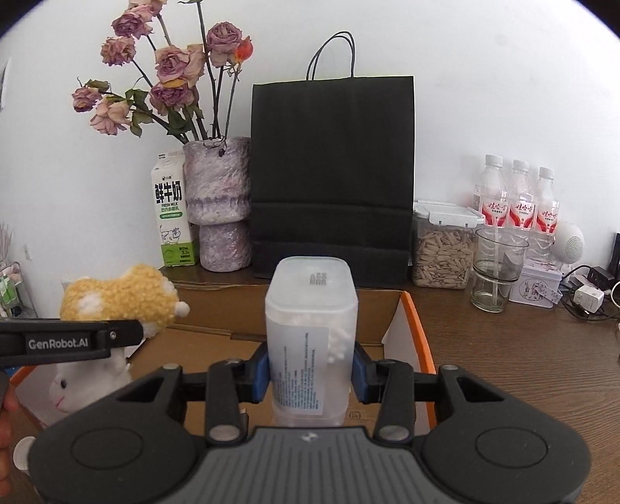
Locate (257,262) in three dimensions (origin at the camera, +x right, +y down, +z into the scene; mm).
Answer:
(-91, -30, 485)

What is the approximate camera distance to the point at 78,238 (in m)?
0.747

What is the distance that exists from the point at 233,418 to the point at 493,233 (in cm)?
44.5

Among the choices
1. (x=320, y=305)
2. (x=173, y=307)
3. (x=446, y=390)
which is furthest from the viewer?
(x=173, y=307)

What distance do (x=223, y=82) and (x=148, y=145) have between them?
273 mm

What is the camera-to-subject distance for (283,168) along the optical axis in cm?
41.9

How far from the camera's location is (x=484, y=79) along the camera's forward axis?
0.357 meters

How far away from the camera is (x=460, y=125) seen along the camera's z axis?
41.1cm

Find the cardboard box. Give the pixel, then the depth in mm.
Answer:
(383, 310), 291 mm

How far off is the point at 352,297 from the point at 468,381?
5.2 cm

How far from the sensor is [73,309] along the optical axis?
0.154m

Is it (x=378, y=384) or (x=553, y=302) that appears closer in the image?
(x=378, y=384)

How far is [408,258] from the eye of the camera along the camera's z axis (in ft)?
1.378

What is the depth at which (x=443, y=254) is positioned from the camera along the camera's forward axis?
1.353 feet

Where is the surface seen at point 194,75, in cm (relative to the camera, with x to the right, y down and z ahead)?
(-16.7, -29.4, 31.2)

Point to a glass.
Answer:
(495, 267)

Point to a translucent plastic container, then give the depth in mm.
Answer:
[310, 310], 100 mm

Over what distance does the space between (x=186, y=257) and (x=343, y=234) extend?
32.2 centimetres

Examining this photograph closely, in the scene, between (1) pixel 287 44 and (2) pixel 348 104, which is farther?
(1) pixel 287 44

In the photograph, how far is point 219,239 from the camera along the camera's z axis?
0.493 meters

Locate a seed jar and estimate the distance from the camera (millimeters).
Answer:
[442,248], 409 millimeters
